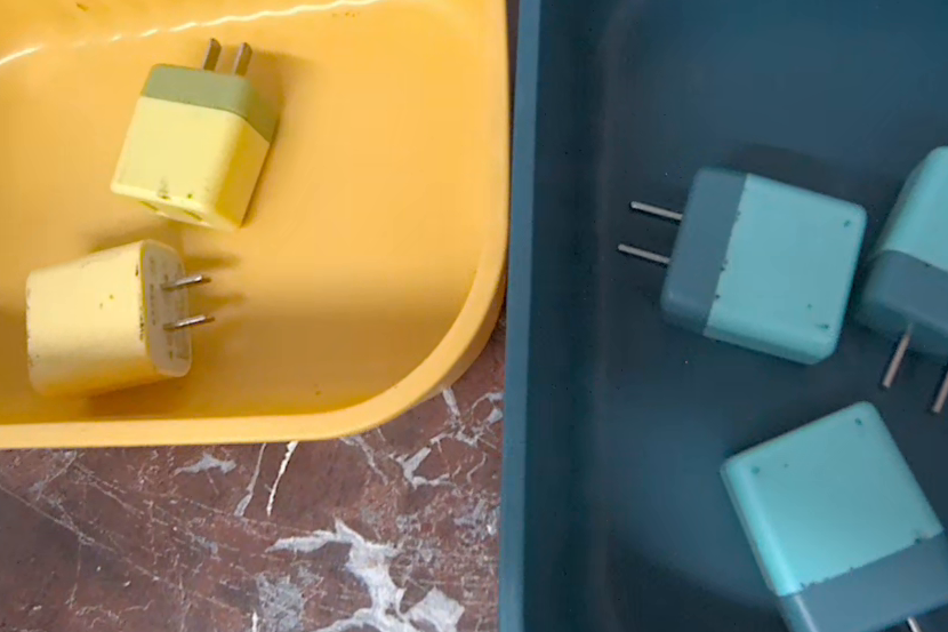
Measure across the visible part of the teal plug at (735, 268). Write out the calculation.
Real span ≈ 4.3 cm
Opposite edges: (717, 339), (760, 176)
Span in pixels = √((760 - 717)² + (339 - 176)²) = 169 px
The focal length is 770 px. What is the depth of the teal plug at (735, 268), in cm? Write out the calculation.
Depth = focal length × real span / span in pixels = 770 × 4.3 / 169 = 19.6 cm
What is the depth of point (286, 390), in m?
0.253
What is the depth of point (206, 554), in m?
0.250
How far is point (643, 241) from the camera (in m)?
0.238
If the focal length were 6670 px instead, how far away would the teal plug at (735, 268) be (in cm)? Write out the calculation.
Depth = focal length × real span / span in pixels = 6670 × 4.3 / 169 = 169.7 cm
